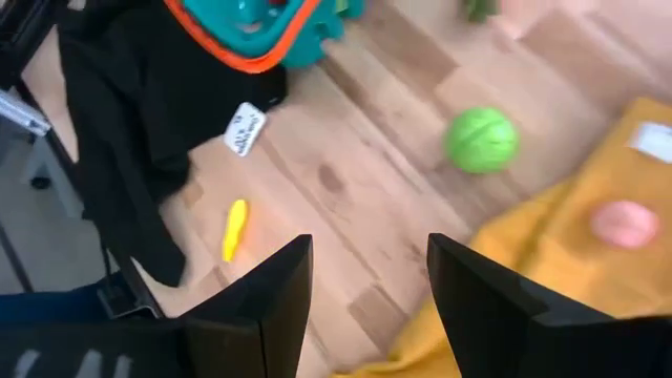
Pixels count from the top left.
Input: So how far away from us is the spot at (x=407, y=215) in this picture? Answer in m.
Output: Approx. 0.301 m.
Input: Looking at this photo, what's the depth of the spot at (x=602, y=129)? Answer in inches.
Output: Approx. 10.1 in.
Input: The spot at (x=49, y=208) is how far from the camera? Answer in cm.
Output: Approx. 168.0 cm.
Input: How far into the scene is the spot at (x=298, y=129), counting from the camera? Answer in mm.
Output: Approx. 340 mm.
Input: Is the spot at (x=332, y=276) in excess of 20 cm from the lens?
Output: Yes.
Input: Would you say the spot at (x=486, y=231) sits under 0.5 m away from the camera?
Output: Yes.
